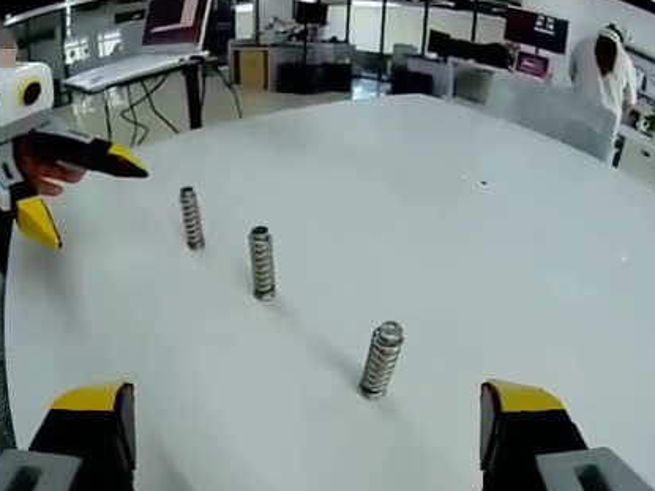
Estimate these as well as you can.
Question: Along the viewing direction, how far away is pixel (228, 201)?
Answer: 16.3 inches

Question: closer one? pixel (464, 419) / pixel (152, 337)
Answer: Pixel (464, 419)

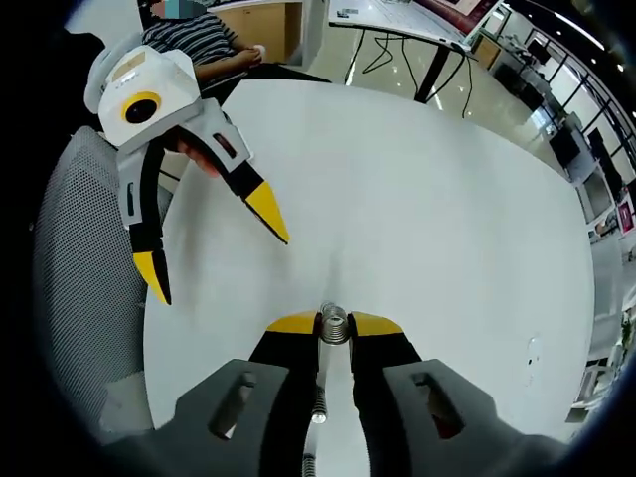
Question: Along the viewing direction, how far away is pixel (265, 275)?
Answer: 8.2 inches

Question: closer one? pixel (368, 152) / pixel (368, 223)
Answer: Pixel (368, 223)

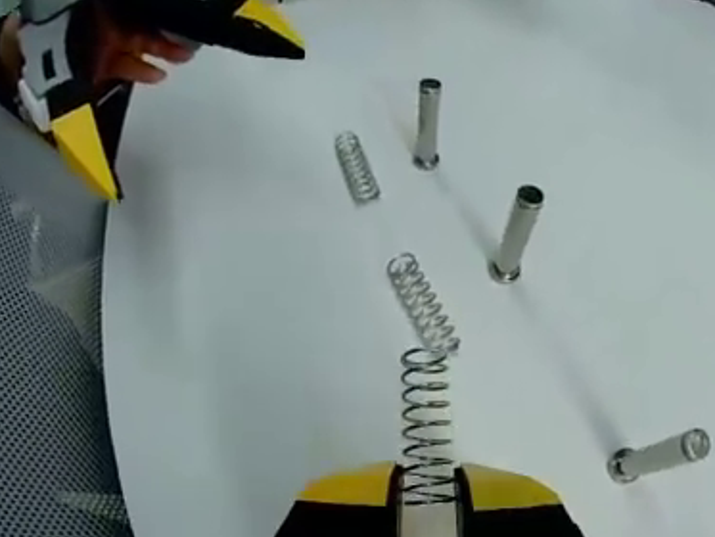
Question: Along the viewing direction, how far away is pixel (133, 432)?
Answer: 6.8 inches

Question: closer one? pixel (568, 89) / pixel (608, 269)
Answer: Pixel (608, 269)

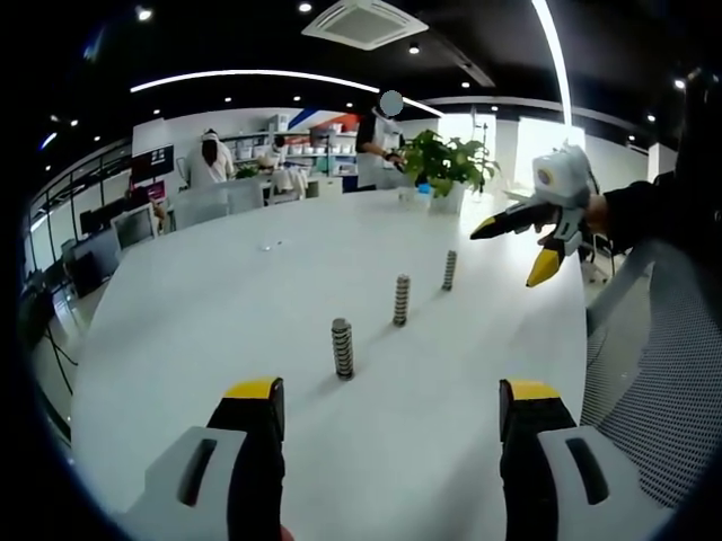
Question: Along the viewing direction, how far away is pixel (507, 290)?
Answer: 13.7 inches

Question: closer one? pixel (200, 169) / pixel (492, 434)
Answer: Pixel (492, 434)

